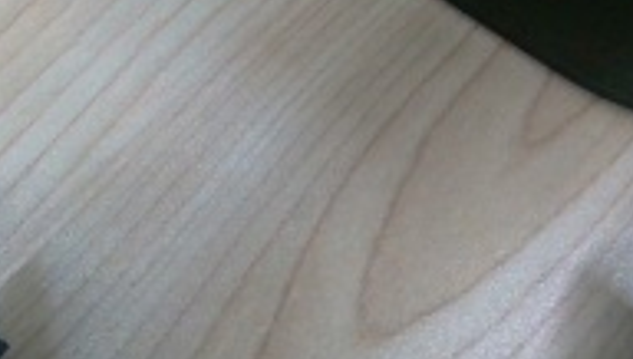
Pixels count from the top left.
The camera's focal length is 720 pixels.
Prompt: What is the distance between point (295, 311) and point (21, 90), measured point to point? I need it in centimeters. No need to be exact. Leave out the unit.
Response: 5

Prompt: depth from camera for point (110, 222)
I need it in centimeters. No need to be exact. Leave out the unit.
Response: 10

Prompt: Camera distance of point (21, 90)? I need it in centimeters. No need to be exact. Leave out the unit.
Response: 11

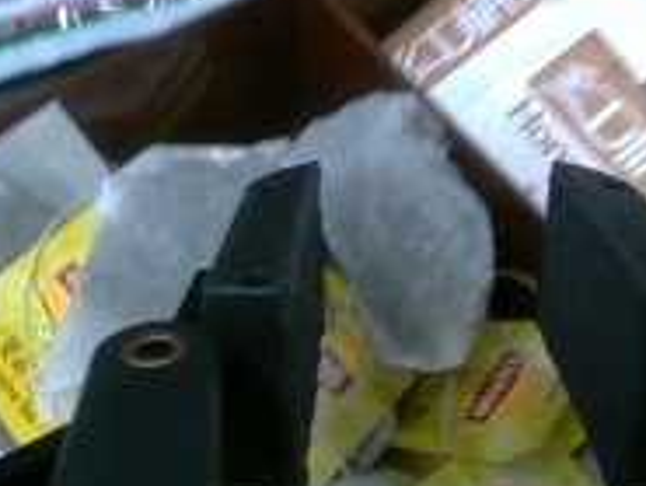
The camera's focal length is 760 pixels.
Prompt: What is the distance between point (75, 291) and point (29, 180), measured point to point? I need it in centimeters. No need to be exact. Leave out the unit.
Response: 2

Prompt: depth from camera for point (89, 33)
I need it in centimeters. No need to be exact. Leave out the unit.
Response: 14

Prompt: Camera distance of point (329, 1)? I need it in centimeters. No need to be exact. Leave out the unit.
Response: 14

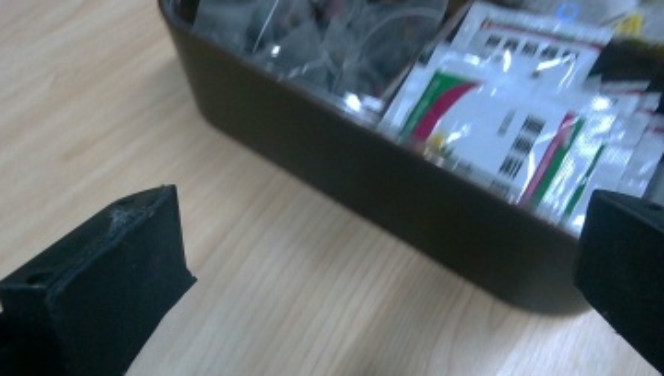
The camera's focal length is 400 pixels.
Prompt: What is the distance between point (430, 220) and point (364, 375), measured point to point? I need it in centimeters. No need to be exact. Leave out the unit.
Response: 7

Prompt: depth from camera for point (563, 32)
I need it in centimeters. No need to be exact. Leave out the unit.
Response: 19

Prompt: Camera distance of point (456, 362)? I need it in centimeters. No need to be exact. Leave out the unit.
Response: 16

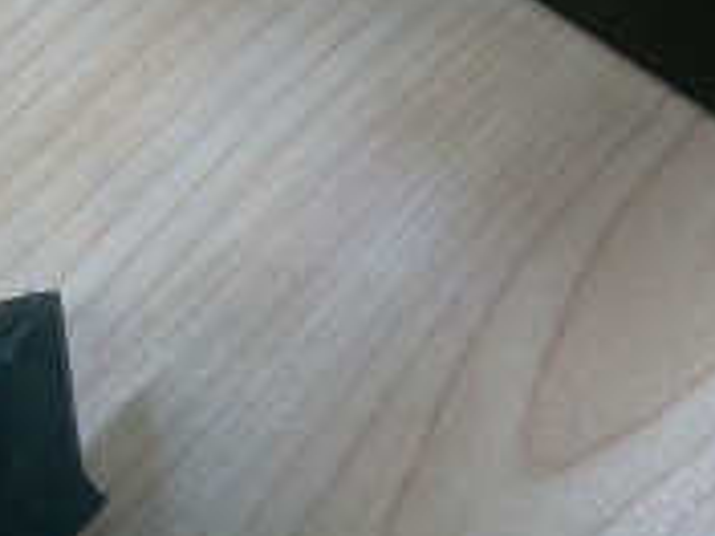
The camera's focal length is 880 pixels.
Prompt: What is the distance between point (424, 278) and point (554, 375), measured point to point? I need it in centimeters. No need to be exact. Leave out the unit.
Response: 2

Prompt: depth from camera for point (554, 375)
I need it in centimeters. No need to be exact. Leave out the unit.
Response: 10

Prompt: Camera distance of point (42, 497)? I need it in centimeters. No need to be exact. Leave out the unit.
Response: 8

